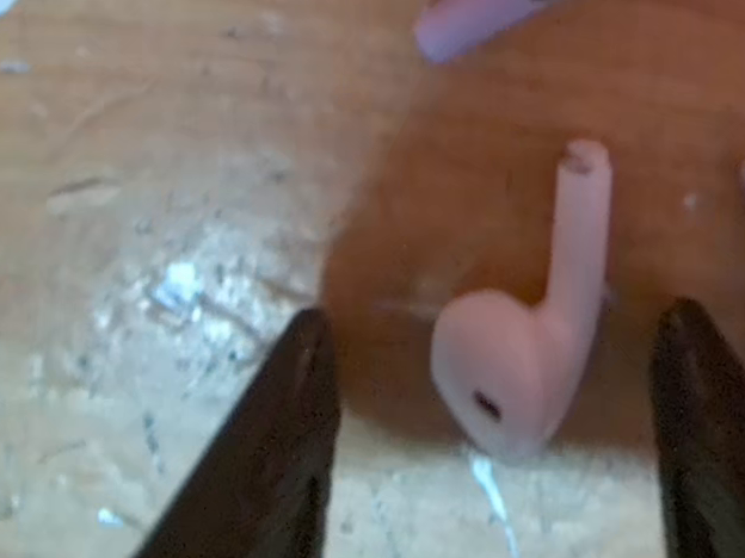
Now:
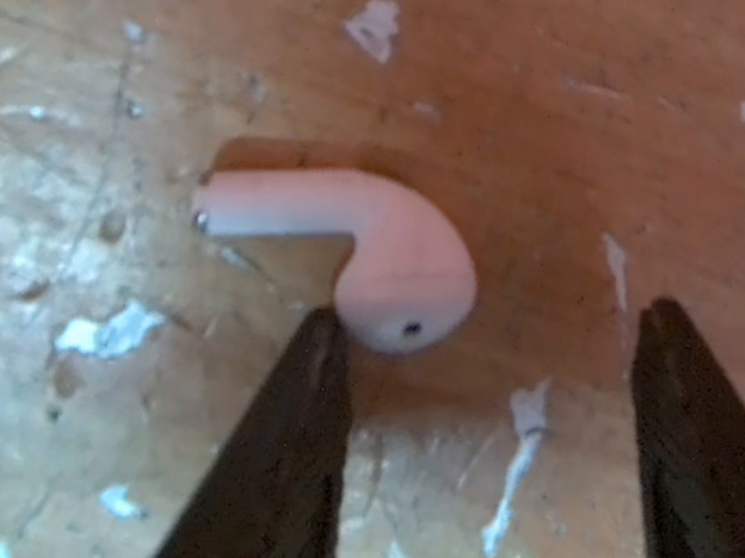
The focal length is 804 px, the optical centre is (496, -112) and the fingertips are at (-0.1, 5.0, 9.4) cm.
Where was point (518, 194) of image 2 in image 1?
[361, 418]
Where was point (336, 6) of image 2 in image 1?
[139, 279]
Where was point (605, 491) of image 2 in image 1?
out of view
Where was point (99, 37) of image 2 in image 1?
out of view
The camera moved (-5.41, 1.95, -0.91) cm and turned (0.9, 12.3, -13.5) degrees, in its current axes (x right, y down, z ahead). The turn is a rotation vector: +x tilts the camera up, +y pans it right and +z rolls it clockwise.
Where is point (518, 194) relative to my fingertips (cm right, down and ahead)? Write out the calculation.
Same point in image 1: (361, 418)
Lens distortion: small
With the camera's turn undone = (361, 418) rotated by (-0.9, -12.3, 13.5) degrees = (36, 408)
Disparity in x = 36 - 518 = -482 px
Pixels from centre = 36 - 496 = -460 px
Depth = (focal length * move right - pixels from centre * move ahead) / disparity = (804 * (-5.41) - (-460) * (-0.91)) / (-482) = (-4349.64 - 418.6) / (-482) = -4768.24 / (-482) = 9.9 cm
Right of the camera ~ 0.3 cm
Down from the camera ~ 3.5 cm
Offset = (right, down, depth) - fingertips = (0.3, 3.5, 9.9) - (-0.1, 5.0, 9.4) = (0.4, -1.5, 0.5) cm
Would the fingertips close on that exact spot? maybe
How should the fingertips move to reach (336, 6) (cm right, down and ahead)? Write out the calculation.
Same point in image 1: (139, 279)
Lens distortion: small
With the camera's turn undone = (139, 279) rotated by (-0.9, -12.3, 13.5) degrees = (-198, 223)
Disparity in x = -198 - 336 = -534 px
Pixels from centre = -198 - 496 = -694 px
Depth = (focal length * move right - pixels from centre * move ahead) / disparity = (804 * (-5.41) - (-694) * (-0.91)) / (-534) = (-4349.64 - 631.54) / (-534) = -4981.18 / (-534) = 9.3 cm
Right of the camera = (x - centre x) * depth / focal length = (336 - 496) * 9.3 / 804 = -1.9 cm
Down from the camera = (y - centre y) * depth / focal length = (6 - (-112)) * 9.3 / 804 = 1.4 cm
Offset = (right, down, depth) - fingertips = (-1.9, 1.4, 9.3) - (-0.1, 5.0, 9.4) = (-1.8, -3.6, -0.1) cm
Would the fingertips close on that exact spot? no
